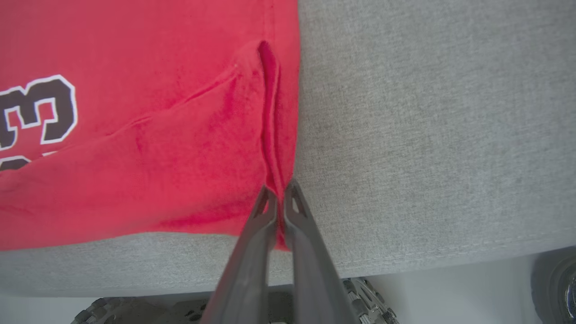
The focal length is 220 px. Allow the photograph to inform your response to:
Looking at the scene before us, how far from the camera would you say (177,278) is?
0.144 metres

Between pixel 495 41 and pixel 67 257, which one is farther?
pixel 67 257

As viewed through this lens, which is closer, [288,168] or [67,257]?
[288,168]

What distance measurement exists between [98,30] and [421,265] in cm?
23.0

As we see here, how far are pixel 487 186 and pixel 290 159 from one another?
100 millimetres

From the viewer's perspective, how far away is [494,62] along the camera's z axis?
0.100 meters

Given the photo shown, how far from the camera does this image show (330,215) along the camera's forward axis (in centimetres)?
12.0

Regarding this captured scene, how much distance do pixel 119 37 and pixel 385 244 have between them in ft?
0.628

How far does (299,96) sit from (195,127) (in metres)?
0.059

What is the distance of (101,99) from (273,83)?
0.106 metres

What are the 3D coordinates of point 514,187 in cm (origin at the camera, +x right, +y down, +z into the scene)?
(11.4, 0.5, 10.6)

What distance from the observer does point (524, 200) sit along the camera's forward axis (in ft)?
0.349

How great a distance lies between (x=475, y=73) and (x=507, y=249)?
9.3 centimetres

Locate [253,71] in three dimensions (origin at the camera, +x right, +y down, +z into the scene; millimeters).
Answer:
(-18, -55, 112)

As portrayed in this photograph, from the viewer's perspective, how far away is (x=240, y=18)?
0.113 metres

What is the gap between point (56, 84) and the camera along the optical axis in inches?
5.19

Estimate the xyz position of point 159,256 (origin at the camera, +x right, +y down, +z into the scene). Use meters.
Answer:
(-0.083, 0.051, 0.141)

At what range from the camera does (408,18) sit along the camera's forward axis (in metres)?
0.103

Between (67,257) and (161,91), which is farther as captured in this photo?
(67,257)

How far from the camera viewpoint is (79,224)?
0.142 metres

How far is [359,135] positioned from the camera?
0.112 meters
